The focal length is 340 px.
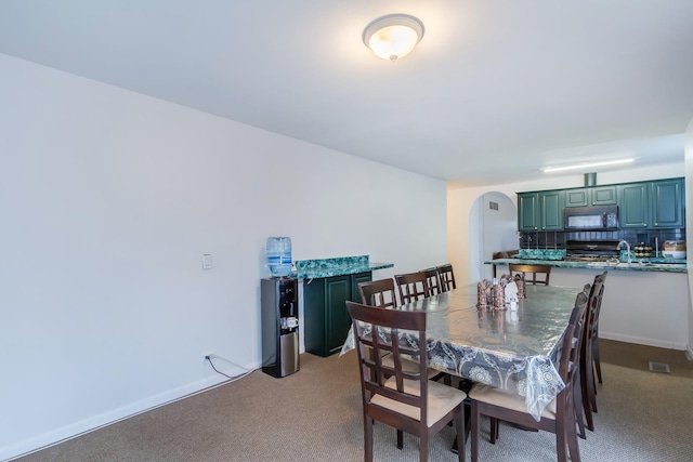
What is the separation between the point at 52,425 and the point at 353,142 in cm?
365

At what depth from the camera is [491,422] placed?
225 cm

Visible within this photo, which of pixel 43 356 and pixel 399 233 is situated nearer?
pixel 43 356

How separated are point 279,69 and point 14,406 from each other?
276cm

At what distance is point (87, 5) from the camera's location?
1735mm

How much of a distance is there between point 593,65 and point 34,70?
3.77m

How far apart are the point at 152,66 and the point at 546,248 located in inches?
286

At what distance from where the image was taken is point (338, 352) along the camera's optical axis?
4.00 meters

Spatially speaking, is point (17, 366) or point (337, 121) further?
point (337, 121)

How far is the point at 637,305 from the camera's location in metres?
4.19

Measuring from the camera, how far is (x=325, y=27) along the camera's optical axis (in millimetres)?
1906

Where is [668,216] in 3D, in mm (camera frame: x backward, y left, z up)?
(-5551, -5184, 227)

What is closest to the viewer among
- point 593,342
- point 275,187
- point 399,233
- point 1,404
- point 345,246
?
point 1,404

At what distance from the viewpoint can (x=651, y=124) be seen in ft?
11.8

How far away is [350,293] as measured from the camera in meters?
4.09

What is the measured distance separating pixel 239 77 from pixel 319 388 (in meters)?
2.62

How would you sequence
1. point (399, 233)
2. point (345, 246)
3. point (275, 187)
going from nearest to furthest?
point (275, 187), point (345, 246), point (399, 233)

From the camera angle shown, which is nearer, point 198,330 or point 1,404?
point 1,404

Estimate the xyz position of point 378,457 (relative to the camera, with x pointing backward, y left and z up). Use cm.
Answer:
(-210, -19, -138)

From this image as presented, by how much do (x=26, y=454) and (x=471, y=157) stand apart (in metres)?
5.31

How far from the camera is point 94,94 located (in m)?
2.54

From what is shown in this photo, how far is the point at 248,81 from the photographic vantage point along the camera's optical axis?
8.39 ft

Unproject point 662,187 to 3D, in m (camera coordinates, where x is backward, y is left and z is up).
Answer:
(-5.61, -5.13, 0.70)
